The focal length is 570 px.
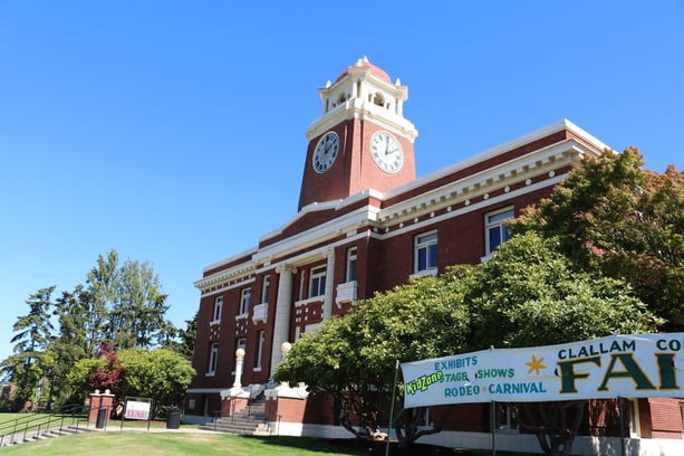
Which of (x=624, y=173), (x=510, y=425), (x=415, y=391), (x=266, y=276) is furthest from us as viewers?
(x=266, y=276)

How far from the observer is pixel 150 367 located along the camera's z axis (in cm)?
3478

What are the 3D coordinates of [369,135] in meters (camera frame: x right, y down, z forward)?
(1.72, -5.67, 35.09)

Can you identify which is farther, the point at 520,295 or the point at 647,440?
the point at 647,440

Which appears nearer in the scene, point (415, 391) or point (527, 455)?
point (415, 391)

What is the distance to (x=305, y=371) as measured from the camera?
19266 mm

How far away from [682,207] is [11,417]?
49.5 m

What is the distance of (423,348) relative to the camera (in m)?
15.2

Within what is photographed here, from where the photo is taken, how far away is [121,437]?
20.2 metres

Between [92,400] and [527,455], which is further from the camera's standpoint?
[92,400]

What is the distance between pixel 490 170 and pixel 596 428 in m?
10.6

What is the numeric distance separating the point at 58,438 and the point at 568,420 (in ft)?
61.2

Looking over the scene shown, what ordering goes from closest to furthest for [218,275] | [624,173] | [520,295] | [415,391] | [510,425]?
1. [415,391]
2. [520,295]
3. [624,173]
4. [510,425]
5. [218,275]

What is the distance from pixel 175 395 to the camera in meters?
36.9

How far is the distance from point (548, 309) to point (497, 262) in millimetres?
2804

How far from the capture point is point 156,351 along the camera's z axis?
37.0 m

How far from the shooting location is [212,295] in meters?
43.8

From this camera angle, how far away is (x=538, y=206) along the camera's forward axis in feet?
69.1

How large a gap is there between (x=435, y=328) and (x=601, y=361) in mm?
7240

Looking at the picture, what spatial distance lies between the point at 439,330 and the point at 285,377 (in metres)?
7.14

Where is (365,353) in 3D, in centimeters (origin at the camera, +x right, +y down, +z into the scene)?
(68, 364, 1650)

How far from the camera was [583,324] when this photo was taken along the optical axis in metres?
12.4

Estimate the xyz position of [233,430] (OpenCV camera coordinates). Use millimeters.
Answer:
(-5023, 9399, 26422)
